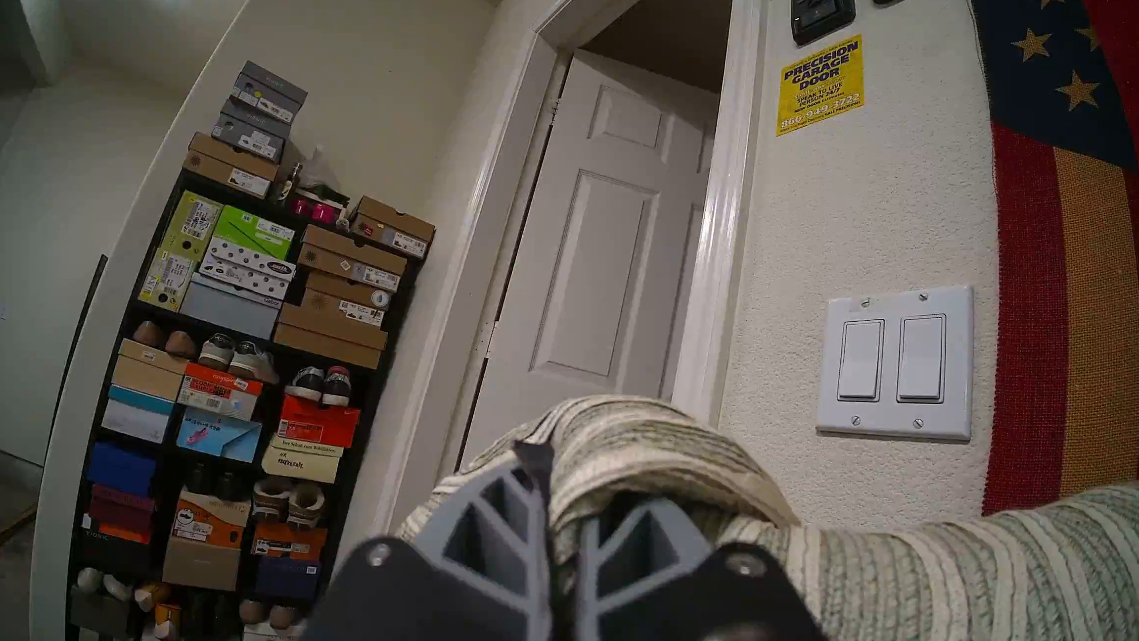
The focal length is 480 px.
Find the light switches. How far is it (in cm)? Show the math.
Location: (891, 366)
Endpoints: (822, 361), (973, 364)
Apparent span = √((973 - 822)² + (364 - 361)²) = 151 px
True span ≈ 11.1 cm
Depth = focal length × true span / apparent span = 480 × 11.1 / 151 = 35.3 cm
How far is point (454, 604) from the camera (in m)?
0.069
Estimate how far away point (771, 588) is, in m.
0.071
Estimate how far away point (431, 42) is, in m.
1.875
